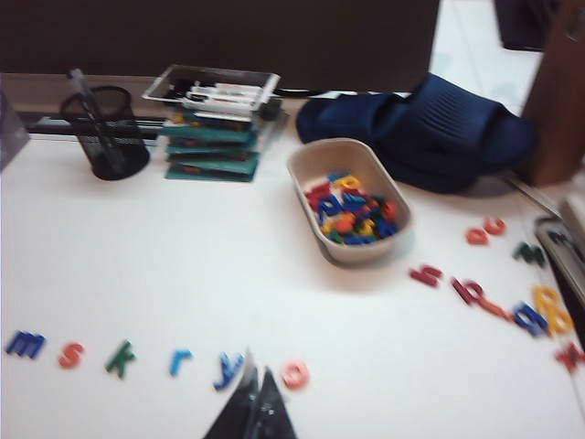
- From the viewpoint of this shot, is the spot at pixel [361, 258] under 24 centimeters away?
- No.
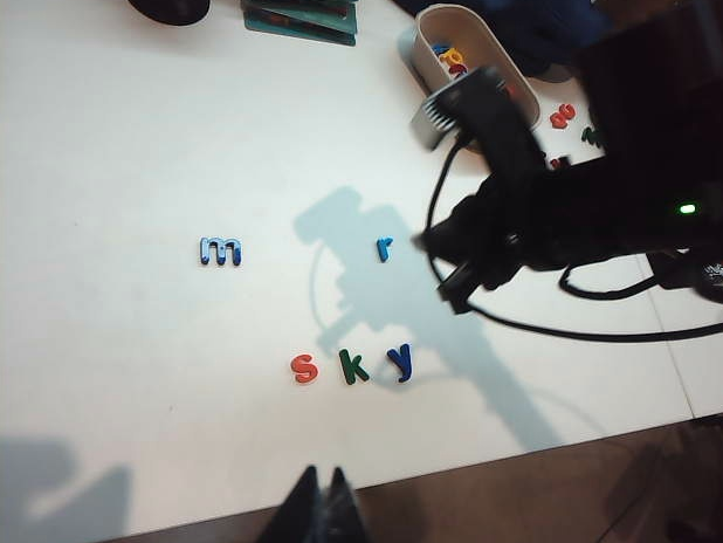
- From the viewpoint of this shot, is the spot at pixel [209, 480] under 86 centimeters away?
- Yes.
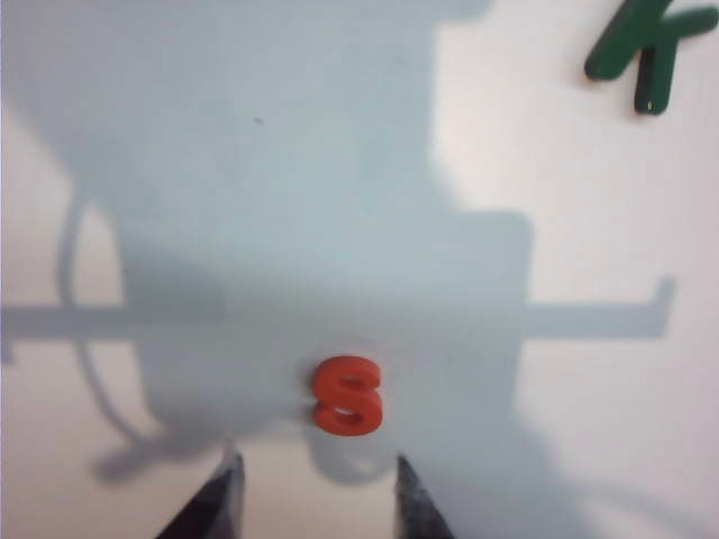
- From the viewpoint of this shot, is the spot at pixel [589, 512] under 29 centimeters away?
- Yes.
